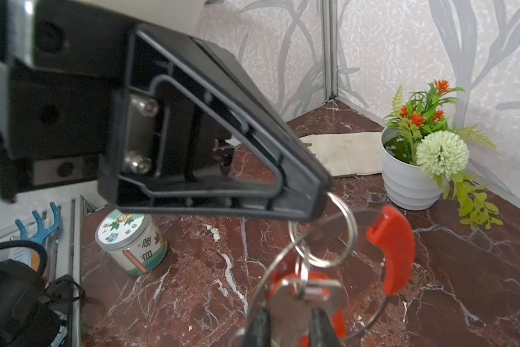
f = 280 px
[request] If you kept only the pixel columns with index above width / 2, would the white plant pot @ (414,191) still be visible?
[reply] yes
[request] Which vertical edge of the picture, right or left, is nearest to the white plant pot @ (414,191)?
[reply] right
